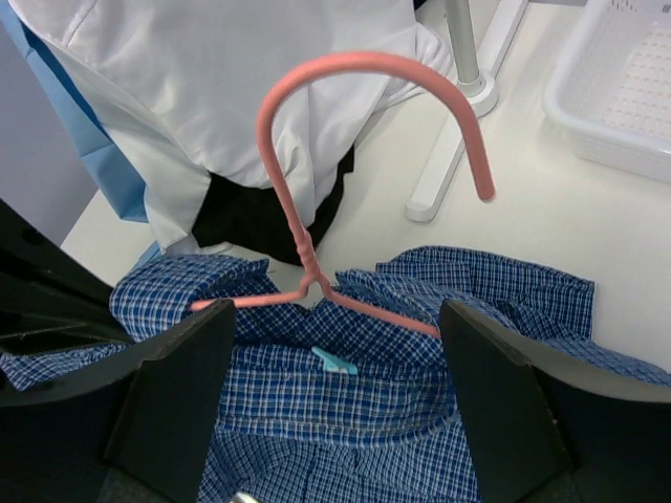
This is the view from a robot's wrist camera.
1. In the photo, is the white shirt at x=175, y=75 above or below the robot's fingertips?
Above
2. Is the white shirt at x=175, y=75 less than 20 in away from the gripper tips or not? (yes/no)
Yes
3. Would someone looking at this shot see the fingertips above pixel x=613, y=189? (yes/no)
No
